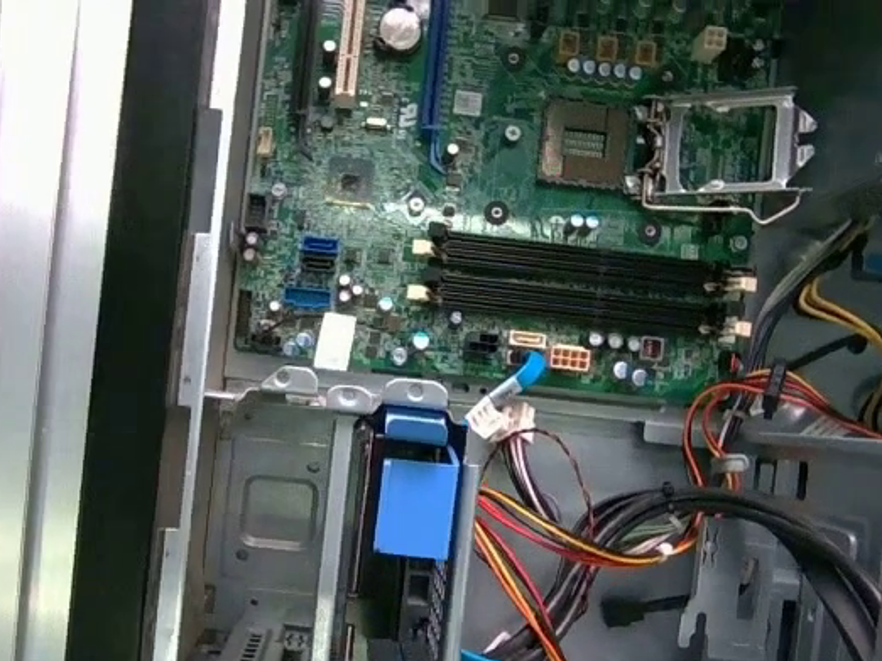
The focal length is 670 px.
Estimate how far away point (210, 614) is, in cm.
34.0
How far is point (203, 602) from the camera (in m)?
0.34
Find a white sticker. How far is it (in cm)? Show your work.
Pixel: (340, 328)
Edges: (329, 369), (340, 312)
Span in pixels = √((340 − 329)² + (369 − 312)²) = 58 px
Real span ≈ 2.4 cm
Distance from the camera = focal length × real span / span in pixels = 670 × 2.4 / 58 = 27.7 cm
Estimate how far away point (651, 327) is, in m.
0.32
